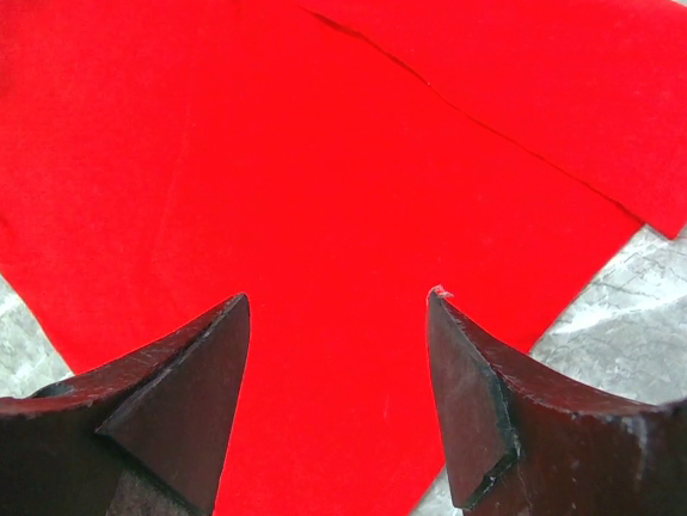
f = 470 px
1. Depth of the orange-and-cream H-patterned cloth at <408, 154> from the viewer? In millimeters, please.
Not in frame.
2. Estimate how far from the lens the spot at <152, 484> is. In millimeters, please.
81
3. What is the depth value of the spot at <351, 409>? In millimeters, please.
257
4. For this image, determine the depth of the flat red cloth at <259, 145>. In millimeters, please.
288
